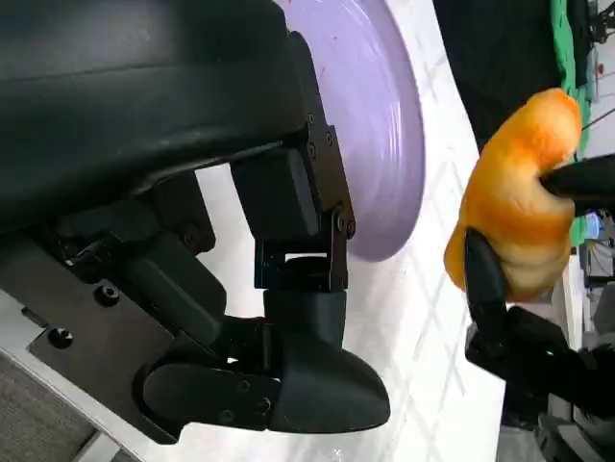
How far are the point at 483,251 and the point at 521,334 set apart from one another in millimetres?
53

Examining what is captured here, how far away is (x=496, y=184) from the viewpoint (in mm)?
155

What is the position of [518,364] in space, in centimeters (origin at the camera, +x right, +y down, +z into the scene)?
(10.4, 6.7, 19.0)

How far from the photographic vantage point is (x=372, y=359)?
30.2 cm

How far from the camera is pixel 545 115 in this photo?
0.15 meters

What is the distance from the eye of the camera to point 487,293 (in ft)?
0.57

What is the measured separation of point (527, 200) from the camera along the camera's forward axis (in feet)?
0.49

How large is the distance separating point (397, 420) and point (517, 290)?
20.9cm

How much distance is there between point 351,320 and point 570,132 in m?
0.19

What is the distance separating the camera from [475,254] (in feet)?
0.56

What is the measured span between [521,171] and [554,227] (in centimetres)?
2.6

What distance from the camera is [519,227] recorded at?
0.15m

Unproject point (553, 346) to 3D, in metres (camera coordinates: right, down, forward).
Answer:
(0.118, 0.056, 0.183)

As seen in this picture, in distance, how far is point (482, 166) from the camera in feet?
0.53

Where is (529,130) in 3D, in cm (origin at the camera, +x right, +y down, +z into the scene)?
(8.6, -4.0, 14.8)

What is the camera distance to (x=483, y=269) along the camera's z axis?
0.558 ft
